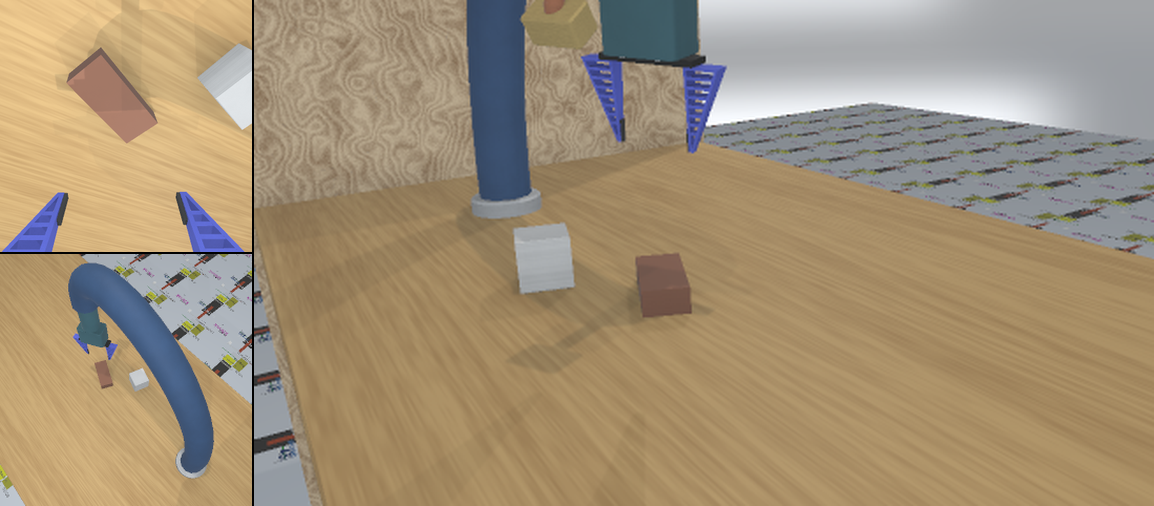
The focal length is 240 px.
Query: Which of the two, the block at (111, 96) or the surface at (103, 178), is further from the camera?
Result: the surface at (103, 178)
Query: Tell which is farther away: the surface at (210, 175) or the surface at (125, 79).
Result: the surface at (210, 175)
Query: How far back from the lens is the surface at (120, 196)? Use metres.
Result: around 0.350 meters
